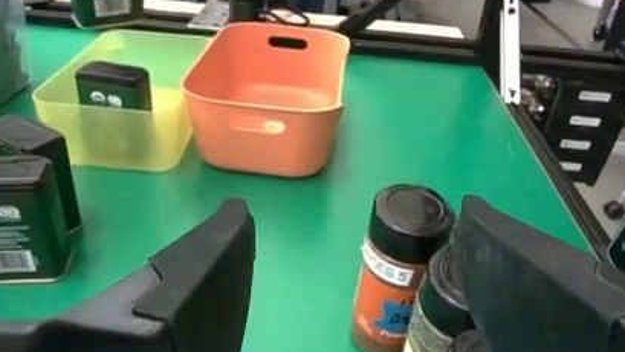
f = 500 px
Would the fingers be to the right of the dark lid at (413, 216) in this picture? No.
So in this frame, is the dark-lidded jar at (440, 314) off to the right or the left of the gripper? right
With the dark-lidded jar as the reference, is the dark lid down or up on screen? up
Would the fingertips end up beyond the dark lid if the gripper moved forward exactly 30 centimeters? Yes.
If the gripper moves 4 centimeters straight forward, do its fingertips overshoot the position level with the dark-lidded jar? No.
